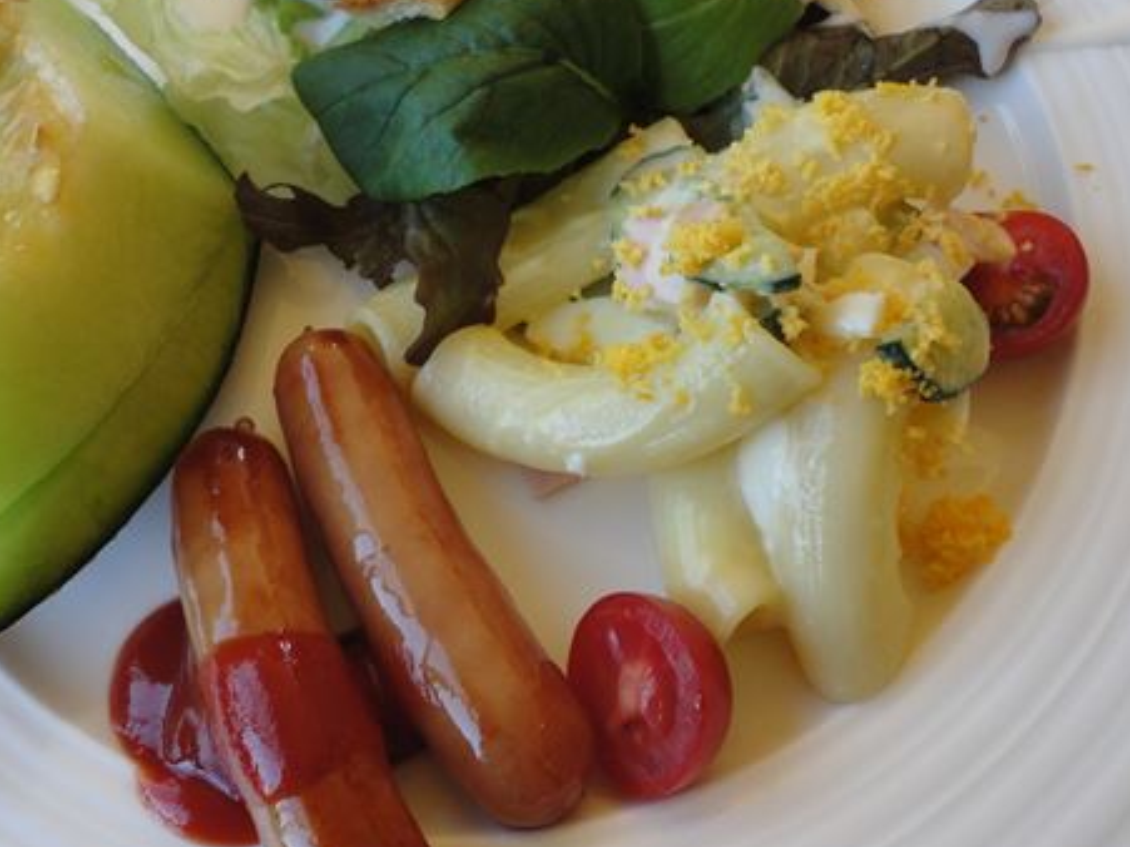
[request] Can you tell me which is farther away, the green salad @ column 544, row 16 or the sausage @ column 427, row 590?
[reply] The green salad
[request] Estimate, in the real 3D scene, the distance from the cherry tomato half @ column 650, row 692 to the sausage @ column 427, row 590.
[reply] 3.3 cm
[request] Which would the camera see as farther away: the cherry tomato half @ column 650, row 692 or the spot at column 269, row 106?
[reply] The spot at column 269, row 106
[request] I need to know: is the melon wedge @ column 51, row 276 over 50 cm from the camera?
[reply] No
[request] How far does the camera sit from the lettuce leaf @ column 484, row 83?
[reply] 31.4 cm
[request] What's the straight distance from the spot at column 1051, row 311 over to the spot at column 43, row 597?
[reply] 15.3 cm
